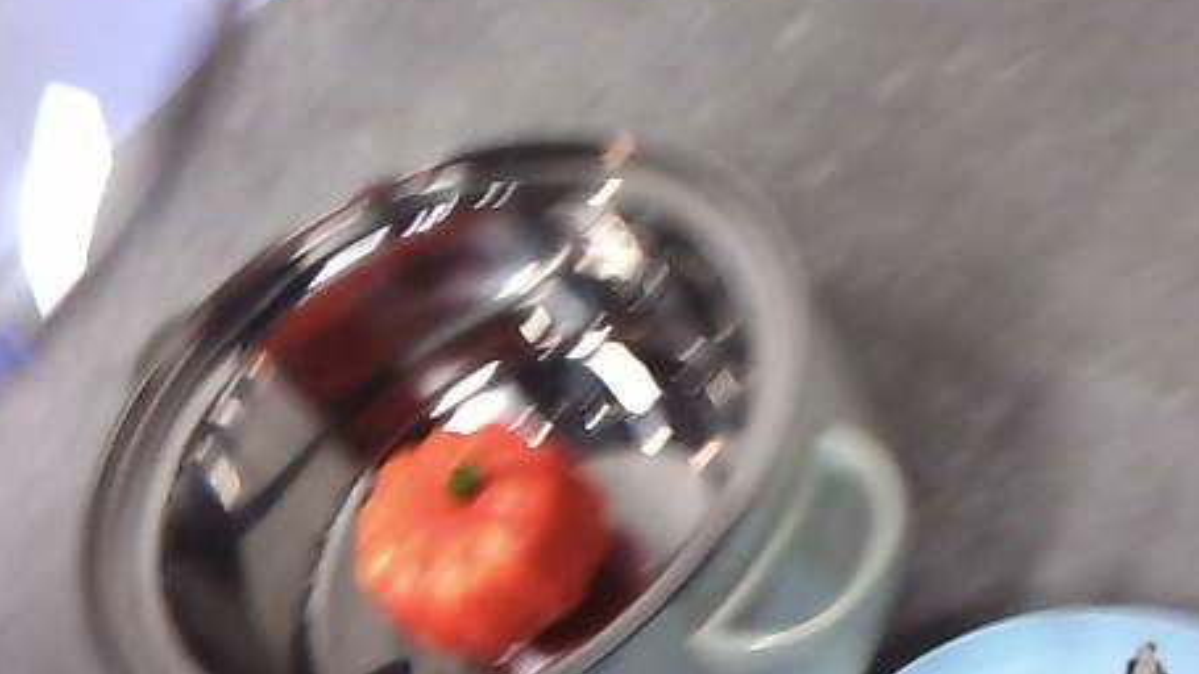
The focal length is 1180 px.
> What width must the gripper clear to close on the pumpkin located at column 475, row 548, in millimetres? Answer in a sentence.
The breadth of the pumpkin located at column 475, row 548 is about 77 mm.
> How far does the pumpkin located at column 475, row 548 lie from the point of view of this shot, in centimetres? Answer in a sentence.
From the lens, the pumpkin located at column 475, row 548 is about 36.2 cm away.
